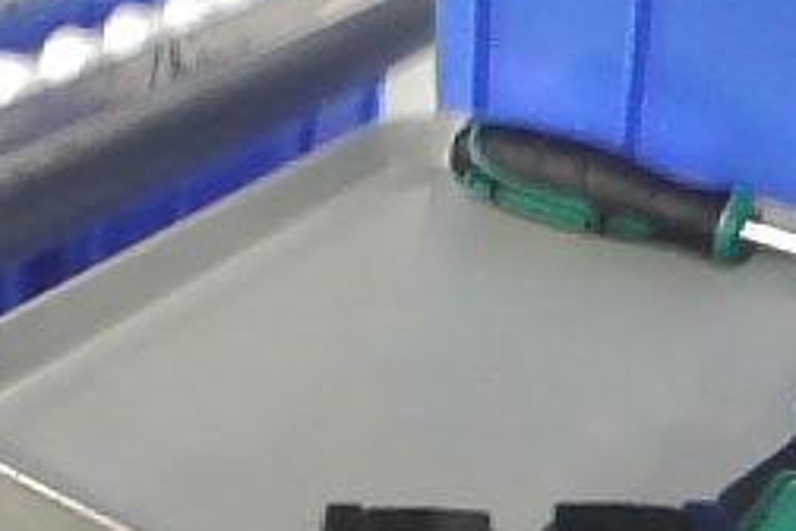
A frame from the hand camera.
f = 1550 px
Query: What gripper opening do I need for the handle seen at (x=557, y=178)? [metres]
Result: 0.028
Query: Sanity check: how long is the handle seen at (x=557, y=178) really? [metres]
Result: 0.108
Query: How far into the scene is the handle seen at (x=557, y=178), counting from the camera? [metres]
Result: 0.535
